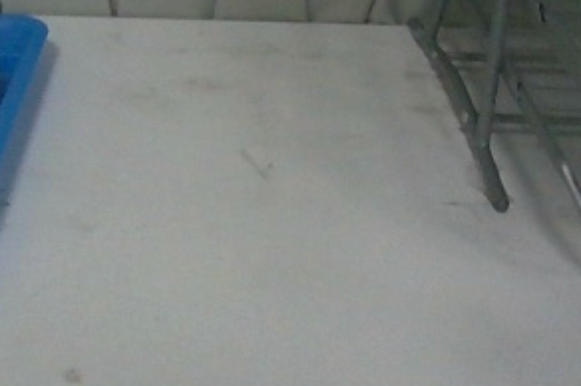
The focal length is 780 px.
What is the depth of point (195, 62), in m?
0.720
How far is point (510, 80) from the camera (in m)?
0.533
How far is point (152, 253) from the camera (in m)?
0.511
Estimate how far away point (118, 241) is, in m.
0.508
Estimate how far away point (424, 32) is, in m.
0.707
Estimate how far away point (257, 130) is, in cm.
60.8
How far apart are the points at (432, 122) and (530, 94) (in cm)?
11.1
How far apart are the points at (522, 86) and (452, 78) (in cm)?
11.3
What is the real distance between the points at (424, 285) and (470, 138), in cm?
13.8
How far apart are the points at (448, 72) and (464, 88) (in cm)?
3.3
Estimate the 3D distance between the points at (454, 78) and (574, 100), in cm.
21.2
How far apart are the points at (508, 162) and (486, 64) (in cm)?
7.6
